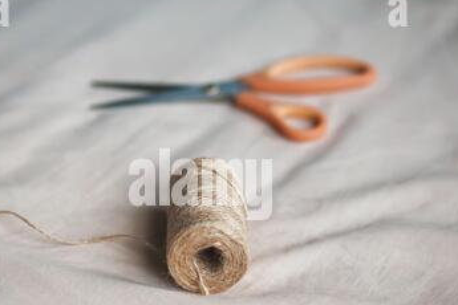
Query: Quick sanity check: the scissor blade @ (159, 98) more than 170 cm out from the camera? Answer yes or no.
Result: No
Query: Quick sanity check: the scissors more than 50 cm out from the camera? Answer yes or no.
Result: Yes
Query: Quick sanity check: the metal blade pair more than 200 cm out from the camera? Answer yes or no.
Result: No
